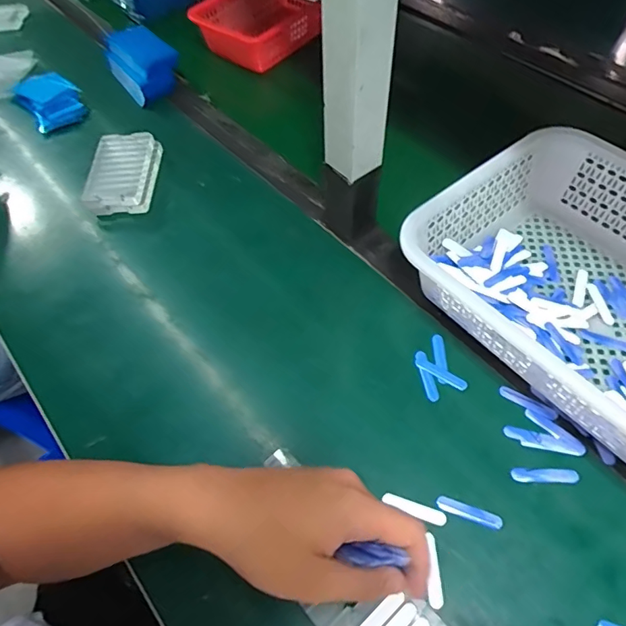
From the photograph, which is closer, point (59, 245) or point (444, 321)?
point (444, 321)

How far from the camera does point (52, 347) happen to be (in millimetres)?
483

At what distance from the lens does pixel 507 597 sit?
1.133 feet

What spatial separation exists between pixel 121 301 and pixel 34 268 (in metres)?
0.14

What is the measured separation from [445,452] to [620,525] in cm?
13.9

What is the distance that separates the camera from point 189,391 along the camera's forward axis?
0.44 meters

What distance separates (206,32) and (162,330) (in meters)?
0.53

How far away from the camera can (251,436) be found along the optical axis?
42.5 cm

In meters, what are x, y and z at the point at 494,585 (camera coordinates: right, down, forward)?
(0.136, 0.205, 0.350)

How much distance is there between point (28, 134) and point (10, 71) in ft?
0.64

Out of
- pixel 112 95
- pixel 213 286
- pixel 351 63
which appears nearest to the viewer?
pixel 351 63

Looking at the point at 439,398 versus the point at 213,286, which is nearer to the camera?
the point at 439,398

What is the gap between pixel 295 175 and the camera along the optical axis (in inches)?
23.22

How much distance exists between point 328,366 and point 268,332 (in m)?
0.08

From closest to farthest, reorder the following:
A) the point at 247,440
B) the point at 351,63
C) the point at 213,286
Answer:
the point at 351,63 → the point at 247,440 → the point at 213,286

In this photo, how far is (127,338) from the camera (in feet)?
1.56

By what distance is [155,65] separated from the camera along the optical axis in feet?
2.27

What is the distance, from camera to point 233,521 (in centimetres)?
27.5

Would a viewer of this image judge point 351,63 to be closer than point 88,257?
Yes

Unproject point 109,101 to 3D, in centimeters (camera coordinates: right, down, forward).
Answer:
(-29.3, -30.4, 69.7)

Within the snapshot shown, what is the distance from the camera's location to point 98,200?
0.56 metres

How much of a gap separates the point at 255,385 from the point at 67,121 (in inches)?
19.46

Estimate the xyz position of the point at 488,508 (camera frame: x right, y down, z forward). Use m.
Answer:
(0.142, 0.160, 0.382)
